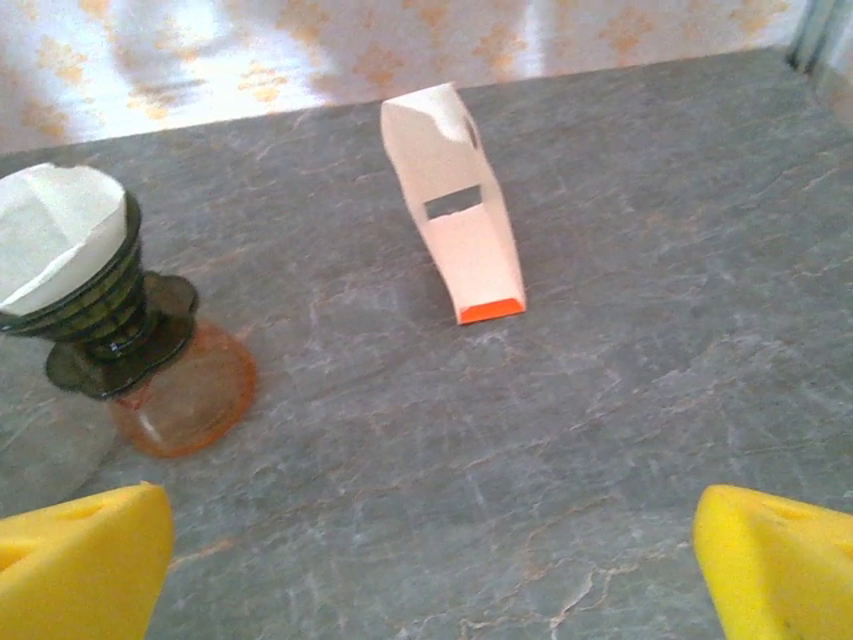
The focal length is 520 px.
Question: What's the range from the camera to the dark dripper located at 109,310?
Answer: 28 cm.

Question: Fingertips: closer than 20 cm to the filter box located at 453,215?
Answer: Nope.

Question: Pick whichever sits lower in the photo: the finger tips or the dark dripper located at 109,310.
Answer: The finger tips.

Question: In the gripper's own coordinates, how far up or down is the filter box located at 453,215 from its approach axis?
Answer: Down by 5 cm.

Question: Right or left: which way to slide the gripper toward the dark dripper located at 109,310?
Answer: Left.

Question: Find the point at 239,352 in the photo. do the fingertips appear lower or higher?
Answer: Lower.

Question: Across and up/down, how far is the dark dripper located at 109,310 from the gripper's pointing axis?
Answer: Left by 18 cm, down by 5 cm.

